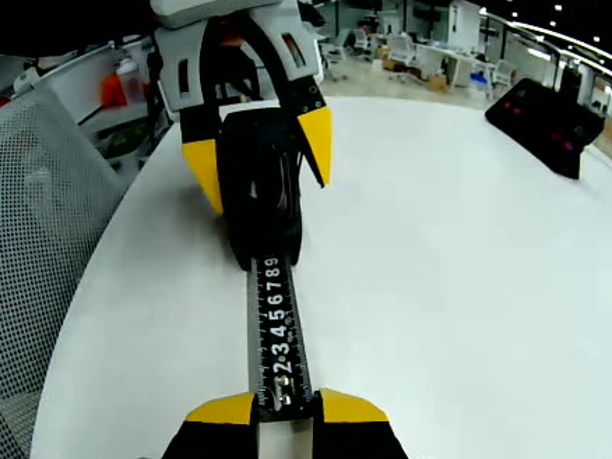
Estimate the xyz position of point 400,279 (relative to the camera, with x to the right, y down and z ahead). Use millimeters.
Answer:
(60, 31, 178)

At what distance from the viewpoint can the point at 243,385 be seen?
0.411ft

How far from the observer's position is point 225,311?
0.522ft

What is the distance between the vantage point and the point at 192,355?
137 mm

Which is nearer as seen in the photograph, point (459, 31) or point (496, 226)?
point (496, 226)

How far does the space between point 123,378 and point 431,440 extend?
158 mm

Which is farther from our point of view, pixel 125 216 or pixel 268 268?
pixel 125 216

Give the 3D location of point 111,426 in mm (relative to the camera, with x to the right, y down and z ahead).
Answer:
(-96, 98, 99)

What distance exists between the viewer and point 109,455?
3.39 inches

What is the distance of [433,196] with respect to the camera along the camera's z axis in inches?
9.91

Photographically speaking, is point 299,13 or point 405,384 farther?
point 299,13

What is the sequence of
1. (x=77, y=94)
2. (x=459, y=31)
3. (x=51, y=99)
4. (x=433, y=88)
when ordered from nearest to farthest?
(x=51, y=99)
(x=77, y=94)
(x=433, y=88)
(x=459, y=31)

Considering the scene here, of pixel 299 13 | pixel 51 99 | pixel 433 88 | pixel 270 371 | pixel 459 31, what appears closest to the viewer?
pixel 270 371

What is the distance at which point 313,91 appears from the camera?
16.8 cm

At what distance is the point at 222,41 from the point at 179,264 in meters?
0.160

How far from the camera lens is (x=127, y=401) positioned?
0.111 meters

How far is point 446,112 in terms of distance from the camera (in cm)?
46.7

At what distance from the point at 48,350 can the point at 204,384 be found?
13.4cm

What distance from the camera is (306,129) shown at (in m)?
0.172

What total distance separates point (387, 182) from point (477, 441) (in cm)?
22.2

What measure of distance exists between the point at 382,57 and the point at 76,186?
4426 mm

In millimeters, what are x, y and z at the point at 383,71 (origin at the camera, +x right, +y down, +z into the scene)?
(1112, -2222, 3640)

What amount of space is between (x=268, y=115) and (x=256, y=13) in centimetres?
6.8
